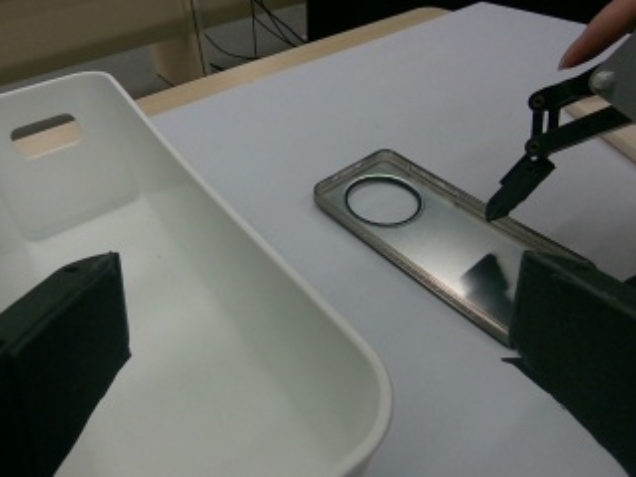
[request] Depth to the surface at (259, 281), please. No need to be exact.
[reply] 0.17m
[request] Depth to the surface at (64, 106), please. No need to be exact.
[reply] 0.26m
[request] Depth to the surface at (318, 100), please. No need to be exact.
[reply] 0.43m
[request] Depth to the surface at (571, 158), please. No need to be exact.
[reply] 0.35m
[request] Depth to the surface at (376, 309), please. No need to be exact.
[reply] 0.25m
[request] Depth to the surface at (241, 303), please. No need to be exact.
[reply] 0.20m
